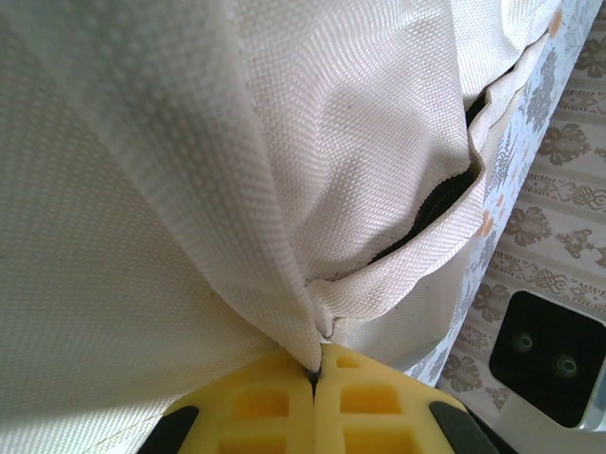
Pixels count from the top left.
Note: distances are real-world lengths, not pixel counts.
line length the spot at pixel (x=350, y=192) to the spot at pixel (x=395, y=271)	0.033 m
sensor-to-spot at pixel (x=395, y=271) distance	0.123 m
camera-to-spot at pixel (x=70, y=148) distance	0.066 m
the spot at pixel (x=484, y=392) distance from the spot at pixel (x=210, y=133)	0.710 m
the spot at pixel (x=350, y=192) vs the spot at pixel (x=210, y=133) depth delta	0.049 m
